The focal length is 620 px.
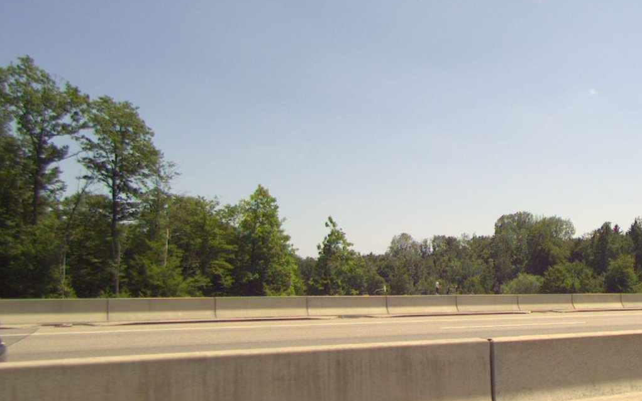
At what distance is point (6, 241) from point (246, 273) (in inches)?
735

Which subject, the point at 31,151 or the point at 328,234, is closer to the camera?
the point at 31,151

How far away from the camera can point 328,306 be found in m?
25.0

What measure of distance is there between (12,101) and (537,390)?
182 feet

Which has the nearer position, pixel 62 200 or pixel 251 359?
pixel 251 359

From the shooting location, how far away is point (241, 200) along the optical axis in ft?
206

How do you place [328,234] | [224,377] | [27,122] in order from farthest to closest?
[328,234], [27,122], [224,377]

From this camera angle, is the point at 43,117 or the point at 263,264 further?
the point at 263,264

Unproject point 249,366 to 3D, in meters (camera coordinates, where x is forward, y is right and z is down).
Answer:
(4.11, -0.46, 1.05)

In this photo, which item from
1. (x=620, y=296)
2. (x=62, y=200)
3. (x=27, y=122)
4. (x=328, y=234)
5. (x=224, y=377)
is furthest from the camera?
(x=62, y=200)

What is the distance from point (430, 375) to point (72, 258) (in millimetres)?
56906

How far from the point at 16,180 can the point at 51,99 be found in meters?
10.5

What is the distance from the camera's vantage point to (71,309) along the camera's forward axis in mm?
6420

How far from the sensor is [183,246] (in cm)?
6085

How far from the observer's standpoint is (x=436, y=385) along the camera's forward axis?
458cm

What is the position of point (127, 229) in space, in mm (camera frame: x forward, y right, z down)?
(57208, -16320, 2543)

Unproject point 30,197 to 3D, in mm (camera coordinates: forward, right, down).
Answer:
(50467, -21113, 36)

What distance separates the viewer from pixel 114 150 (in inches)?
2132

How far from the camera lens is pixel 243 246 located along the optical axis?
2380 inches

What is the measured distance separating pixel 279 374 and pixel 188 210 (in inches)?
2330

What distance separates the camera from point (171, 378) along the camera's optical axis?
391 centimetres

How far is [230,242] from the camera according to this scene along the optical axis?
57.6 m

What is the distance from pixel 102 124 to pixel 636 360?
4941 centimetres
